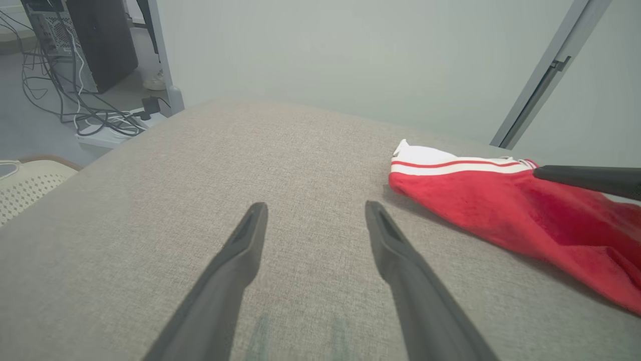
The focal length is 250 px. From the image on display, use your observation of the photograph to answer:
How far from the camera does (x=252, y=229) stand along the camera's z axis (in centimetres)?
8.6

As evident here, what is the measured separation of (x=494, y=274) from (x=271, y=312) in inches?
7.00

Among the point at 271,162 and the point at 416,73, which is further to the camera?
the point at 416,73

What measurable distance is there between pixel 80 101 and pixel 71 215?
1320mm

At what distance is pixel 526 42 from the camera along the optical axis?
53.3 centimetres

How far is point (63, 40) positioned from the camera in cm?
103.3

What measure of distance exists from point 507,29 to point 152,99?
1.279 metres

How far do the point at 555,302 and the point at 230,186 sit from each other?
29.4cm

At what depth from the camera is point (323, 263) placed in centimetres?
19.0

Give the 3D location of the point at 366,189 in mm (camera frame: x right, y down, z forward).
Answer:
(47, -3, 258)

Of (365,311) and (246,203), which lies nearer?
(365,311)

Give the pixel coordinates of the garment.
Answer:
[505, 210]

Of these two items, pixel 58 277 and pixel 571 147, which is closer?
pixel 58 277

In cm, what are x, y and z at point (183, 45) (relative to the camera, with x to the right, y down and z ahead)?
(-39.3, -41.7, 68.2)

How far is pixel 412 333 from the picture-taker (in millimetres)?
63

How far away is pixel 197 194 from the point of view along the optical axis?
0.762 ft

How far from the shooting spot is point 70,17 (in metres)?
0.982

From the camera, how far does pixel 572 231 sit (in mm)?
217
